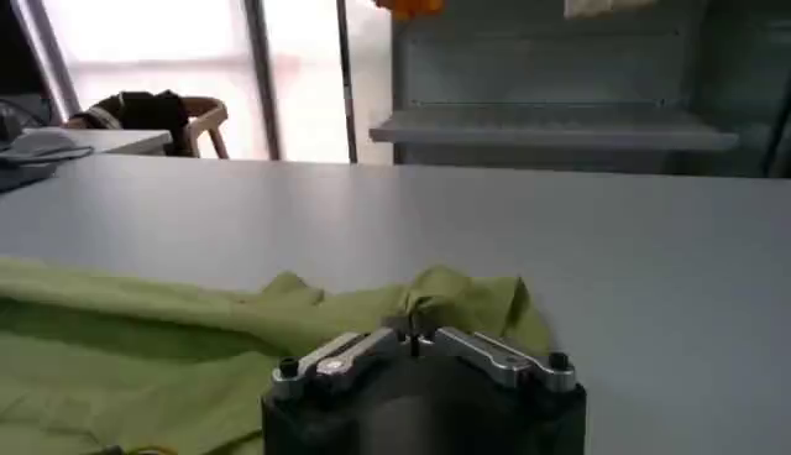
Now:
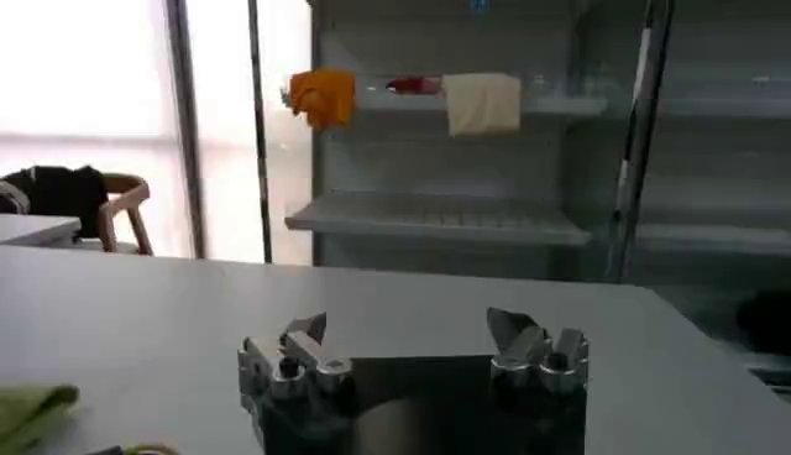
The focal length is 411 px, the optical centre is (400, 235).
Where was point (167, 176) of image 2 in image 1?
[242, 96]
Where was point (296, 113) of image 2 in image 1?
[377, 8]
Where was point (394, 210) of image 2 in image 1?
[488, 119]
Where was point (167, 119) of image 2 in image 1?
[238, 39]
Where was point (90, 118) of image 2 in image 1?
[165, 40]
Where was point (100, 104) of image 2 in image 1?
[173, 24]
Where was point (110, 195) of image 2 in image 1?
[191, 118]
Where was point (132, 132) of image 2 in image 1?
[206, 53]
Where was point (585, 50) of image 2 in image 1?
out of view
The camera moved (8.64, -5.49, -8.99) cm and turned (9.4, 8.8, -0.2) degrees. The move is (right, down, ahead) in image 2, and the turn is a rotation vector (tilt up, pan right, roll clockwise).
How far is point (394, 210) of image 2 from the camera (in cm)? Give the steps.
In image 1: (488, 119)
Lens distortion: small
Corrected for the turn = (488, 119) rotated by (-9.4, -8.8, 0.2) degrees = (422, 191)
Disparity in x = 422 - 394 = 28 px
Pixels from centre = 422 - 400 = 22 px
Depth = (focal length · move right - pixels from centre · move ahead) / disparity = (411 · 8.64 - 22 · (-8.99)) / 28 = (3551.04 - (-197.78)) / 28 = 3748.82 / 28 = 133.9 cm
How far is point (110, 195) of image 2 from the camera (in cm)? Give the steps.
In image 1: (191, 118)
Lens distortion: small
Corrected for the turn = (191, 118) rotated by (-9.4, -8.8, 0.2) degrees = (114, 180)
Disparity in y = 180 - 195 = -15 px
Pixels from centre = 180 - 235 = -55 px
Depth = (focal length · move down - pixels from centre · move ahead) / disparity = (411 · (-5.49) - (-55) · (-8.99)) / (-15) = (-2256.39 - 494.45) / (-15) = -2750.84 / (-15) = 183.4 cm
